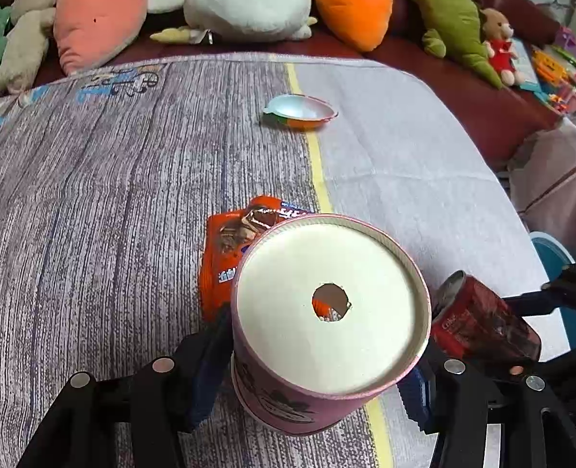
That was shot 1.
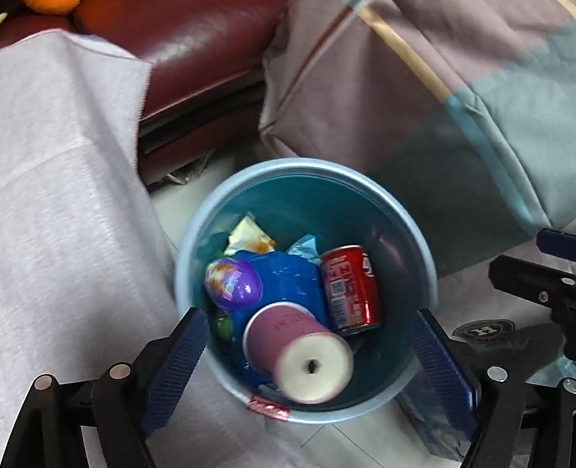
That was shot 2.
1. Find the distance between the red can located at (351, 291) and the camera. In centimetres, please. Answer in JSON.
{"value_cm": 30.2}
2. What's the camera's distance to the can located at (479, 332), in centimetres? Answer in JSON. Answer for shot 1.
{"value_cm": 15.4}
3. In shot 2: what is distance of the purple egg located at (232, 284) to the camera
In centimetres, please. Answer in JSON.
{"value_cm": 24.6}
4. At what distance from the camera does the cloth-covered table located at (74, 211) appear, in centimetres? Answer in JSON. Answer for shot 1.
{"value_cm": 21.4}
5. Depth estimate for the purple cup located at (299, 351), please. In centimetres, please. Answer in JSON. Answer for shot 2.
{"value_cm": 18.3}
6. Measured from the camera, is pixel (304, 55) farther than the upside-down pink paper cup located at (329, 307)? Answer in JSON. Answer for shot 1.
{"value": true}
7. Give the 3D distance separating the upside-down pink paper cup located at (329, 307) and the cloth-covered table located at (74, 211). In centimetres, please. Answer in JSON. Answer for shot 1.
{"value_cm": 24.8}
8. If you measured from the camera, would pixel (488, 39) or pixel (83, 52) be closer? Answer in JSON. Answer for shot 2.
{"value": "pixel (488, 39)"}
